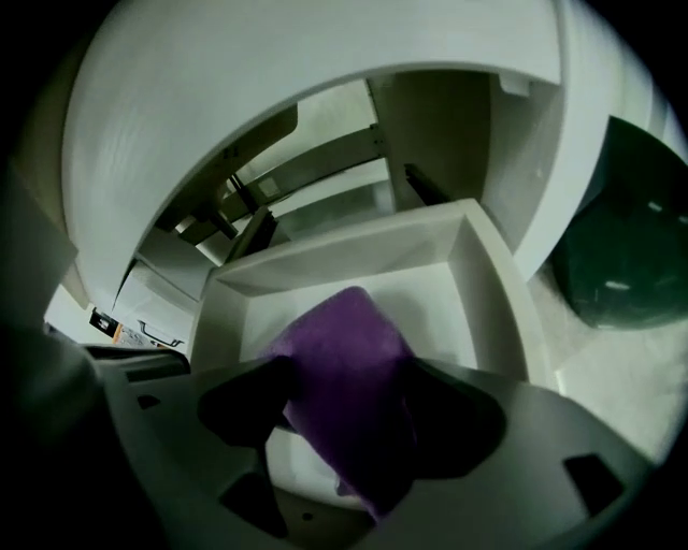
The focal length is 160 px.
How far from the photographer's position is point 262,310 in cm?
16.9

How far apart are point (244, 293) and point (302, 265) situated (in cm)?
9.8

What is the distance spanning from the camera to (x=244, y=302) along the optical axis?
0.176m

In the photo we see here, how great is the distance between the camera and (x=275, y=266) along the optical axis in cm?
13.4

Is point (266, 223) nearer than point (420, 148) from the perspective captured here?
No

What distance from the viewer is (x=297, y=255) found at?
122mm

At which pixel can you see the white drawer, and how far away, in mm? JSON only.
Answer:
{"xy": [477, 269], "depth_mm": 84}

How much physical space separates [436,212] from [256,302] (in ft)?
0.652

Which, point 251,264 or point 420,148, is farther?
point 420,148

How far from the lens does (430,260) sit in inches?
5.04

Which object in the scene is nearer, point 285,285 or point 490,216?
point 490,216

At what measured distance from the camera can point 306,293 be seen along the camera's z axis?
0.530 feet

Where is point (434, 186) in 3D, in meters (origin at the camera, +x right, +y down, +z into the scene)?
(0.110, -0.112, 0.173)

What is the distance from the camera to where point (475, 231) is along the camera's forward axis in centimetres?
7.9

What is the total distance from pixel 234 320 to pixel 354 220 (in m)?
0.514

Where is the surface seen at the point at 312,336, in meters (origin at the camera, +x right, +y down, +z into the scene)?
(-0.020, 0.035, 0.090)

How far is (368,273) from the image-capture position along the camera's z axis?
14.4 centimetres

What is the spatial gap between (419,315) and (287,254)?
11.4cm
